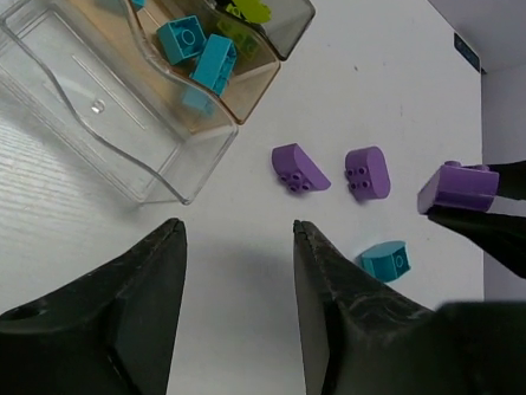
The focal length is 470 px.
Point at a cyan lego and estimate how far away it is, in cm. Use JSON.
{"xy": [182, 37], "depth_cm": 38.6}
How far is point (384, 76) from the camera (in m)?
0.644
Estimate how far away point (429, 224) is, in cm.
67.5
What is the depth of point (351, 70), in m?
0.590
